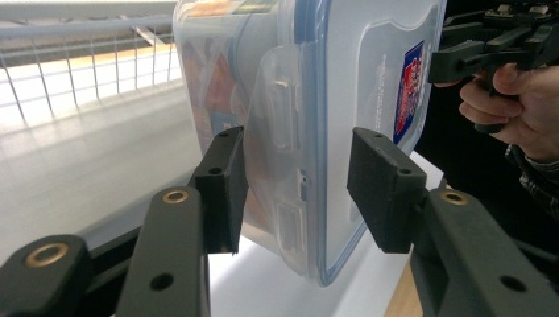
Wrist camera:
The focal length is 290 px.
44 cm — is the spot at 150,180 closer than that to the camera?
yes

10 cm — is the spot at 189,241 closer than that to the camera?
yes

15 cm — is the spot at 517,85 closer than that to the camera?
no

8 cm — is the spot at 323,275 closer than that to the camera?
no

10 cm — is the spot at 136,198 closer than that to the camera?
no

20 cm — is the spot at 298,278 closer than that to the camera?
no

